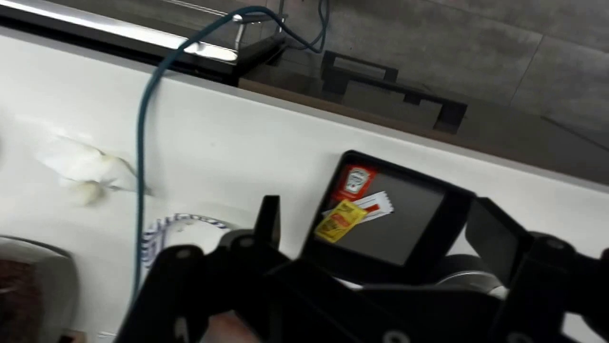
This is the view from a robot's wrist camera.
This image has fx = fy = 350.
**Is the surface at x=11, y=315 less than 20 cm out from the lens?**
No

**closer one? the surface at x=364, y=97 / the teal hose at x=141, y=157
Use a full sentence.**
Between the surface at x=364, y=97 and the teal hose at x=141, y=157, the one closer to the camera is the teal hose at x=141, y=157.

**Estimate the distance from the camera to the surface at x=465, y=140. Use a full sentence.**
Measured from the camera, the surface at x=465, y=140 is 48.0 cm away.

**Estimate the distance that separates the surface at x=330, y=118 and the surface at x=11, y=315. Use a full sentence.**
The straight-line distance between the surface at x=330, y=118 and the surface at x=11, y=315 is 46.2 cm.

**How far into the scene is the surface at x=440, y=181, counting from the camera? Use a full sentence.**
The range from the camera to the surface at x=440, y=181 is 43.2 cm.

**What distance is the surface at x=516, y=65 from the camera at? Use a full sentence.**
The surface at x=516, y=65 lies at roughly 118.2 cm from the camera.

